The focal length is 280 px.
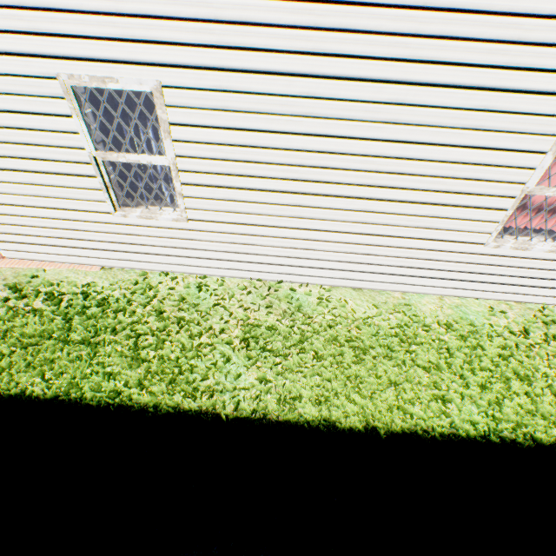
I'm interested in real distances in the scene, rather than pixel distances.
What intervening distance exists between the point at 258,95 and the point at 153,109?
1.35 m

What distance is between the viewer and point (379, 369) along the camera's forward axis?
329cm

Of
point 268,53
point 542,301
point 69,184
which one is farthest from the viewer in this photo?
point 542,301

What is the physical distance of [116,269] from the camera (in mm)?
4469

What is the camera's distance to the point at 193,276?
4.39 metres

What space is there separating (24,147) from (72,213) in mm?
870

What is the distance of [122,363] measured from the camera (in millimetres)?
3039

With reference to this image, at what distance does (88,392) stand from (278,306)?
95.1 inches

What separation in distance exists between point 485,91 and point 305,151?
1727 mm

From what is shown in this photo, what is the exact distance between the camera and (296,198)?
11.3 ft

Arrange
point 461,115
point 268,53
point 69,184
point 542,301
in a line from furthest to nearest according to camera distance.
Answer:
point 542,301 > point 69,184 > point 461,115 > point 268,53

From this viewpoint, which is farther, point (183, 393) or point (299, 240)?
point (299, 240)

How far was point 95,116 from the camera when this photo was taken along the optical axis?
327cm

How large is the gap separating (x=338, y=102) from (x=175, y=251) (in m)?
2.89

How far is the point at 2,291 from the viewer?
150 inches

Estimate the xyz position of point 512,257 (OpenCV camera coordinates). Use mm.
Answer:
(3218, -280, 3807)

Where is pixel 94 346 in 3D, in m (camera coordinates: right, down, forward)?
(-2.14, 0.80, 3.24)

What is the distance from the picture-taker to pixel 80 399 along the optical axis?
2.79 m

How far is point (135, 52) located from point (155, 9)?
39cm

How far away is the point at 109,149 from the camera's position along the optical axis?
11.6 feet

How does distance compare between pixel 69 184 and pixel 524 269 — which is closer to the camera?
pixel 69 184

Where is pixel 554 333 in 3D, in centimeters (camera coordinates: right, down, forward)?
(388, 77, 390)
